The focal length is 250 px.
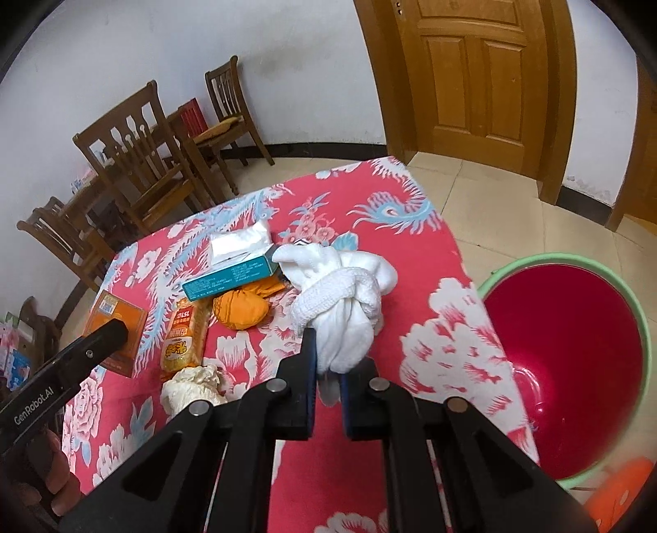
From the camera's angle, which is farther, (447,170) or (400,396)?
(447,170)

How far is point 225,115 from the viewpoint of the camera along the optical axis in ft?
5.255

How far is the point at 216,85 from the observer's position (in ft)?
4.611

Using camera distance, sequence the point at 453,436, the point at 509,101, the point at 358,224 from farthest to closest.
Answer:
1. the point at 509,101
2. the point at 358,224
3. the point at 453,436

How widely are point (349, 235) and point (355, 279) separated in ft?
0.479

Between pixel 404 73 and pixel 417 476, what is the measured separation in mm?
1530

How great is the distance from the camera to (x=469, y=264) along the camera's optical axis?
2.712 feet

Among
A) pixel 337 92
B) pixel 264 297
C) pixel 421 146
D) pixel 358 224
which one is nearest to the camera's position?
pixel 264 297

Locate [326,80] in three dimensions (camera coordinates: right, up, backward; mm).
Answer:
(-1, 1088, -1140)

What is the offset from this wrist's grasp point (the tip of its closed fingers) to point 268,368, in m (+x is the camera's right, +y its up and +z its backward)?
(-0.046, -0.038, -0.054)

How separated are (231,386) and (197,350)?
0.155 ft

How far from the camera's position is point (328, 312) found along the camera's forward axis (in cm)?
11.2

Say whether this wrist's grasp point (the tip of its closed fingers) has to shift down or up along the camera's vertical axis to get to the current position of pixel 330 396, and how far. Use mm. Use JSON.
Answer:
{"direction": "down", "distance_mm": 22}

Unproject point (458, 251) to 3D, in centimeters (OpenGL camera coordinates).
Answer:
(12.1, 1.9, -21.0)

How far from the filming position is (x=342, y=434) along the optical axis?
0.139m

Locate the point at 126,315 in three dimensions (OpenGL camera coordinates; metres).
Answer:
(-0.146, -0.031, -0.139)

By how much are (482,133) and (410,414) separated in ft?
4.986

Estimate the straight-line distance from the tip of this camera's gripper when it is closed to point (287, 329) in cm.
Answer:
8.1

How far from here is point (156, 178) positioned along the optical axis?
908mm

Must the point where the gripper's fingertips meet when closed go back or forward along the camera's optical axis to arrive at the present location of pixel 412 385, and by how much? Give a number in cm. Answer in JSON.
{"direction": "forward", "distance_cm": 1.9}

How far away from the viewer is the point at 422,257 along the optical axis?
0.213m

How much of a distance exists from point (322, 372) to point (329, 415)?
7.1 centimetres

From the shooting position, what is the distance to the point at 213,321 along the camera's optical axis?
228 mm

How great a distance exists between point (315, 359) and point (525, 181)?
153.0cm

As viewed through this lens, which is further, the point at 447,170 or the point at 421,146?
the point at 421,146

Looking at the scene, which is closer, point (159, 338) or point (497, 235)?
point (159, 338)

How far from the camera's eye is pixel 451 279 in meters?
0.190
